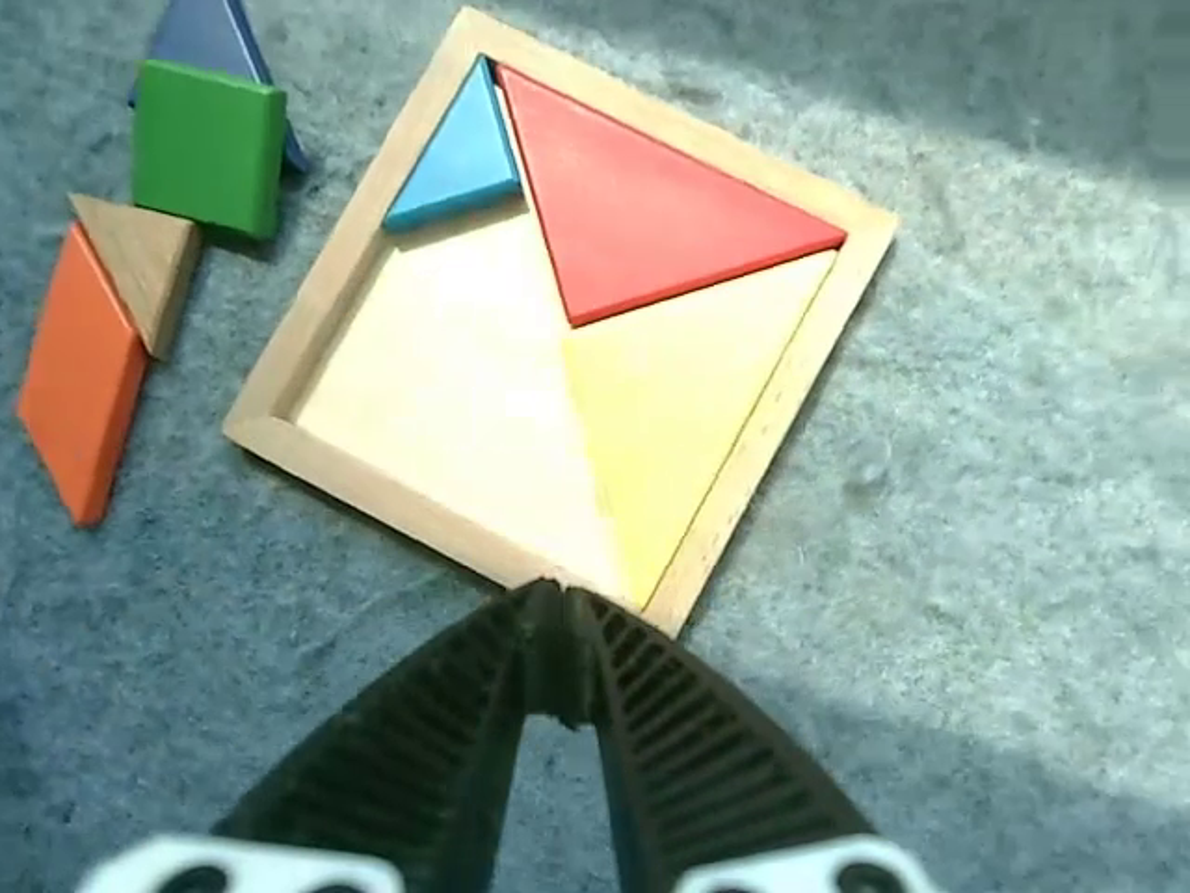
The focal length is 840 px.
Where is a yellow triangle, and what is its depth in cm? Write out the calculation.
Position in the image: (672, 373)
Edges: (567, 336), (739, 429)
Size in pixels = √((739 − 567)² + (429 − 336)²) = 196 px
Real size ≈ 4.6 cm
Depth = focal length × real size ÷ size in pixels = 840 × 4.6 ÷ 196 = 19.7 cm
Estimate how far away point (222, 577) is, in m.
0.208
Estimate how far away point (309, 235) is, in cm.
21.3
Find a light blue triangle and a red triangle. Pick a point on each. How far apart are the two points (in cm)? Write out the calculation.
Light blue triangle: at (465, 172), depth ≈ 20.3 cm
Red triangle: at (646, 224), depth ≈ 19.9 cm
Offset across the image ≈ 4.5 cm
Depth offset = 20.3 − 19.9 = 0.4 cm
Total distance = √(offset across the image² + depth offset²) = √(4.5² + 0.4²) = 4.5 cm
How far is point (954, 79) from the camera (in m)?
0.209
